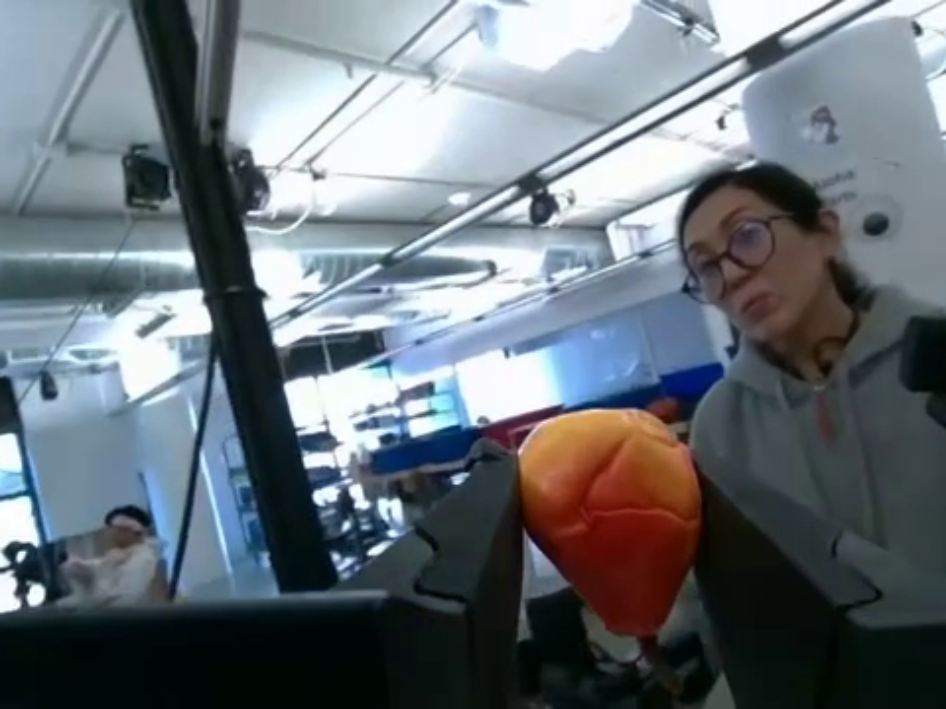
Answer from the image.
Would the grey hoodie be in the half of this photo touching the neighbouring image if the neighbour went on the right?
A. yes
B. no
A.
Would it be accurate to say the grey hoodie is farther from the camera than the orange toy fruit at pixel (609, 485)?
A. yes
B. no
A.
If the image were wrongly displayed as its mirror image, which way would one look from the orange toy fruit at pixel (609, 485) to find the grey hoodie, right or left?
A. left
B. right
A.
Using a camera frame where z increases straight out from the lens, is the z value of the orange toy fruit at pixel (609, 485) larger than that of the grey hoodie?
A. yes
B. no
B.
